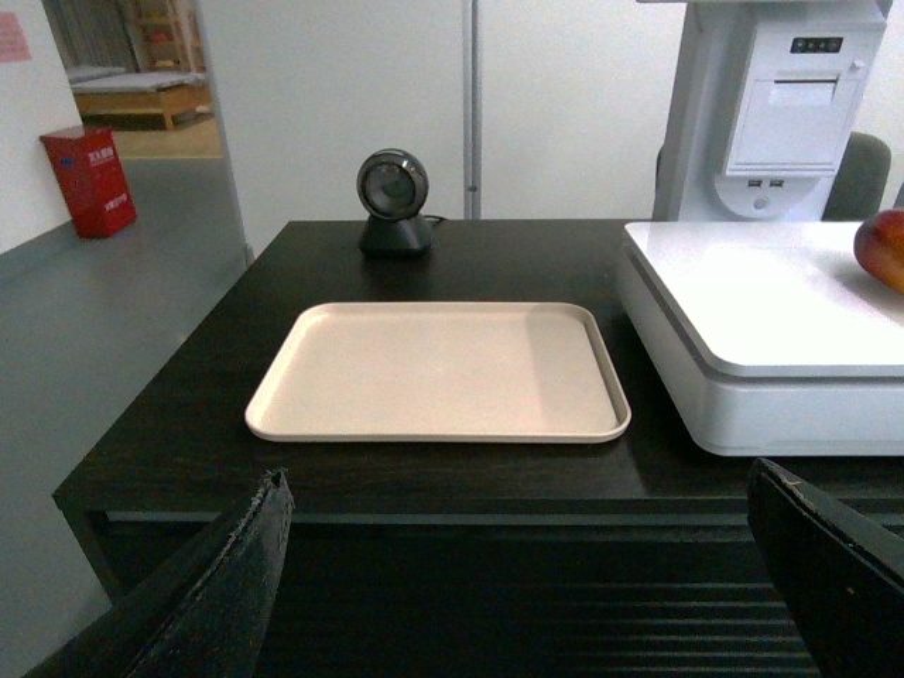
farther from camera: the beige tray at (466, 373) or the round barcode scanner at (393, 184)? The round barcode scanner.
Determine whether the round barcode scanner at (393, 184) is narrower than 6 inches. Yep.
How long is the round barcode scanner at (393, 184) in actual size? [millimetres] 135 millimetres.
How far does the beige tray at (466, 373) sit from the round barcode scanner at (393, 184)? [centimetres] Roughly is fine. 32 centimetres.
